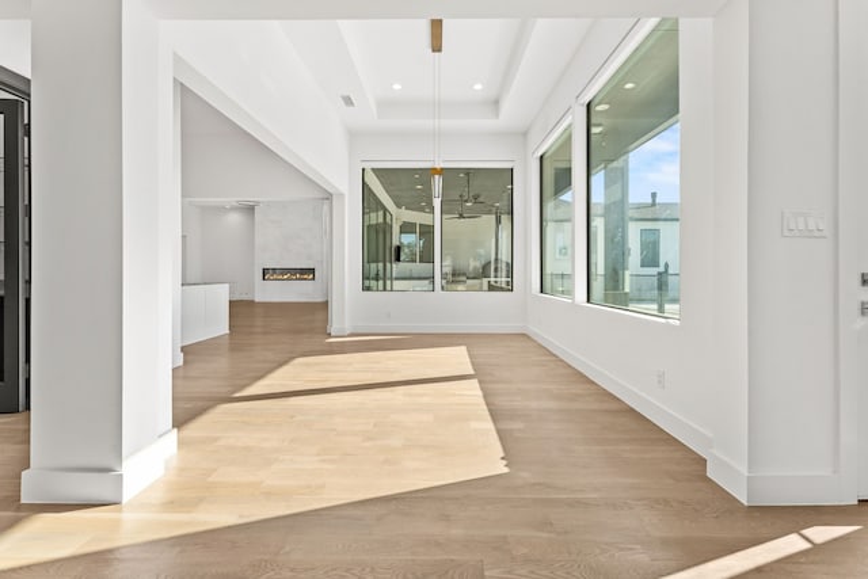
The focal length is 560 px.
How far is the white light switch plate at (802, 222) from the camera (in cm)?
243.6
